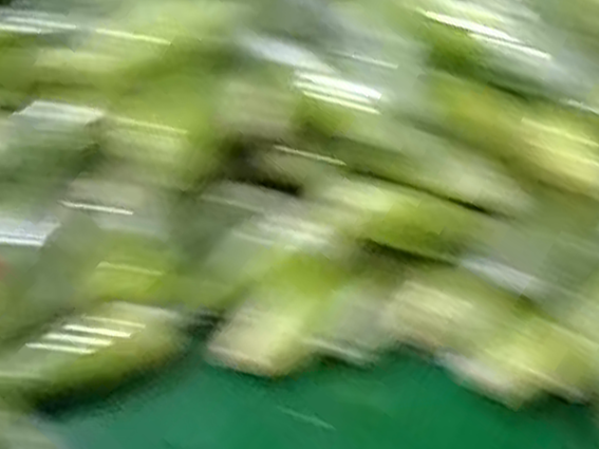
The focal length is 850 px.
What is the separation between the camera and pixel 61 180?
3.147 ft

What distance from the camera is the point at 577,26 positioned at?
102.8 centimetres

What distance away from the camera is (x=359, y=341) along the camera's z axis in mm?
915

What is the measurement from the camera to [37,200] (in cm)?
93.7

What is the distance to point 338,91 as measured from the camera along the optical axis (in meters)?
0.89

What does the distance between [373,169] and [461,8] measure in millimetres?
227

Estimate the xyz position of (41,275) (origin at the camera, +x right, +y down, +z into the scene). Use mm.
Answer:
(-264, 53, 864)

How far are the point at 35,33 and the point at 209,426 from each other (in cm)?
61.3

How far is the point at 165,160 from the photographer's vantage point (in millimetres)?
954

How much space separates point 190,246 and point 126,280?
0.08m

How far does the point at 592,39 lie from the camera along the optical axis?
1.03 m

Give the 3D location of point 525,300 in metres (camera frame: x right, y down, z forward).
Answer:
(0.238, 0.081, 0.891)

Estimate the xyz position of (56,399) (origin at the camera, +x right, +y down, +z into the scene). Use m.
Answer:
(-0.246, 0.178, 0.842)

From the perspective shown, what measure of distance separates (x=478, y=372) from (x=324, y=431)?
176 mm

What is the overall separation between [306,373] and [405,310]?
0.13 metres

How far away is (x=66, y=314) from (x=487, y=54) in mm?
507

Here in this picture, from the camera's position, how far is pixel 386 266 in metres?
0.94

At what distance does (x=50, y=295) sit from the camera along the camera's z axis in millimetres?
860
